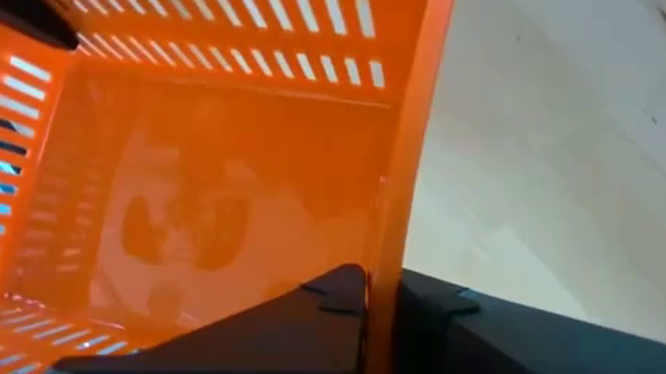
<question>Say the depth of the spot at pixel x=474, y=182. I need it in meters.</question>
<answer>0.340 m</answer>
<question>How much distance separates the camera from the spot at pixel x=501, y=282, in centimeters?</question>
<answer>34.7 cm</answer>
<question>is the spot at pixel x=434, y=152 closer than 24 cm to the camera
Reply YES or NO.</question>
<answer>NO</answer>
